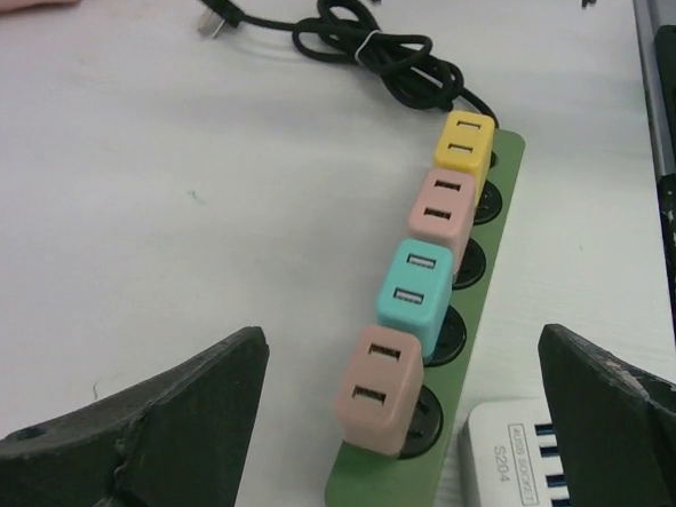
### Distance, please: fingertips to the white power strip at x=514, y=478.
4.0 in

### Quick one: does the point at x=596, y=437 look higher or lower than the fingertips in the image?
lower

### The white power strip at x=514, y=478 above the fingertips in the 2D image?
no

